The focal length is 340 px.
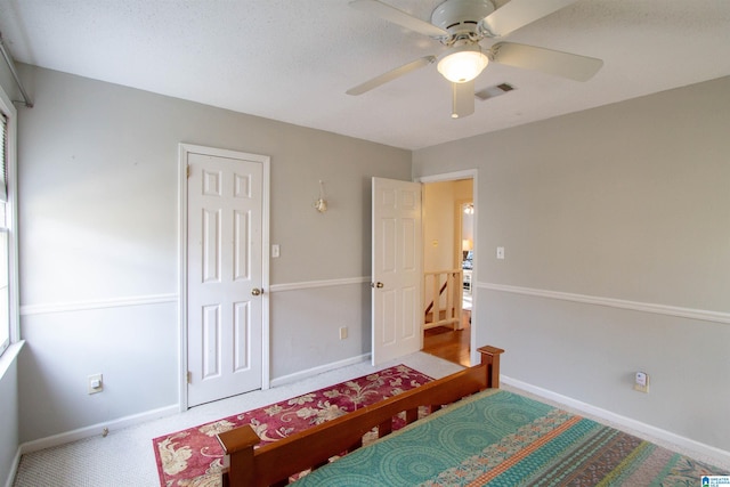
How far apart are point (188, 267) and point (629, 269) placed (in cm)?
335

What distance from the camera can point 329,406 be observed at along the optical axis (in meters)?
2.79

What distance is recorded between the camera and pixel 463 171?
3.62 m

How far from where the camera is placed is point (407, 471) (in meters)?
1.24

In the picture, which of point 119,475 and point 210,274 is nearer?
point 119,475

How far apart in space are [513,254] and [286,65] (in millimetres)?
2487

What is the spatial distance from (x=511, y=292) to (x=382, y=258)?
1.32 meters

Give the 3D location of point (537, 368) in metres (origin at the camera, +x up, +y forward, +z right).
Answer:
(-1.12, 3.05, 1.54)

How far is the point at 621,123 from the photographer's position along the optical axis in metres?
2.57

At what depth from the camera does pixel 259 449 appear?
1.12 meters

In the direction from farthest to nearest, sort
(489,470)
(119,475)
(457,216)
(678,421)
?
(457,216)
(678,421)
(119,475)
(489,470)

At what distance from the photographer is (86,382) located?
7.57 feet

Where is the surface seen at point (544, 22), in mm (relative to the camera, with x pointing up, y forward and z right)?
(1048, 1622, 851)

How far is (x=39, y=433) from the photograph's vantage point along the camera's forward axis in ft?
7.14

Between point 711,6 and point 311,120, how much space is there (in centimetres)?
256

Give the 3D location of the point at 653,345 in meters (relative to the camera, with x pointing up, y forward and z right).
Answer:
(-0.72, 2.44, 2.05)

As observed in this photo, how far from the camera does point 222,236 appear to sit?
9.28 feet

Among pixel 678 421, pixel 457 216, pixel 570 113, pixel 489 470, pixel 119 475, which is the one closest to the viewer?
pixel 489 470

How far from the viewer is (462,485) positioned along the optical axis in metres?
1.17

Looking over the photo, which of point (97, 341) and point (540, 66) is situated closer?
point (540, 66)

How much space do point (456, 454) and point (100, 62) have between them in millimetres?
2842

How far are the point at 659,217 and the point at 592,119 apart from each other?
2.94 feet
